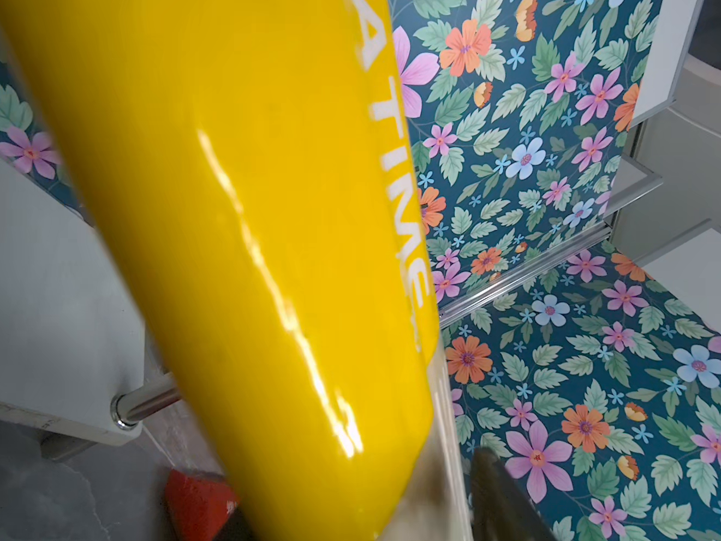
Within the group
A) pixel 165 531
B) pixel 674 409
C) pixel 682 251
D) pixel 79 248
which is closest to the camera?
pixel 79 248

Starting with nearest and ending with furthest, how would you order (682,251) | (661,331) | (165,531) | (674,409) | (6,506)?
(6,506) → (165,531) → (674,409) → (661,331) → (682,251)

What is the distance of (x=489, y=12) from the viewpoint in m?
0.501

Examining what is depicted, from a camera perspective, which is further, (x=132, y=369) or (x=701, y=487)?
(x=701, y=487)

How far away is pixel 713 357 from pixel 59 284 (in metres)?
1.078

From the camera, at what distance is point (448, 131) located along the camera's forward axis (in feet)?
2.020

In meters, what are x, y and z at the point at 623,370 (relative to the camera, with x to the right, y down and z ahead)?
(0.576, 0.204, 0.759)

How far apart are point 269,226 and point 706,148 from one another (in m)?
2.320

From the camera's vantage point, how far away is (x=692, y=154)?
1661 mm

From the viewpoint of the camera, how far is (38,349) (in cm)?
29.0

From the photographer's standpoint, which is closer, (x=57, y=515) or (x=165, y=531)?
(x=57, y=515)

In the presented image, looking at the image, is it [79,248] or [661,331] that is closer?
[79,248]

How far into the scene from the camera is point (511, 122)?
2.086ft

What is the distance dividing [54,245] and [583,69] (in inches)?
30.52

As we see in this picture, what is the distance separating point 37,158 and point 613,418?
103.1cm

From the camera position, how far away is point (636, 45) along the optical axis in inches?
23.65

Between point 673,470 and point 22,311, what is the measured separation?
95.8cm

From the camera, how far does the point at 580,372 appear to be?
2.588 ft

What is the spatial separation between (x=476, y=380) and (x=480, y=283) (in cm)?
23.4

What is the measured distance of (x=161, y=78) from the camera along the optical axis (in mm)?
44

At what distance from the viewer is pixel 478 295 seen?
95.6 cm

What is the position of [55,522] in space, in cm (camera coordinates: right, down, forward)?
(-24.1, 18.7, 31.5)

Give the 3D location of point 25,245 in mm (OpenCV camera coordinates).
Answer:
(-273, -20, 320)
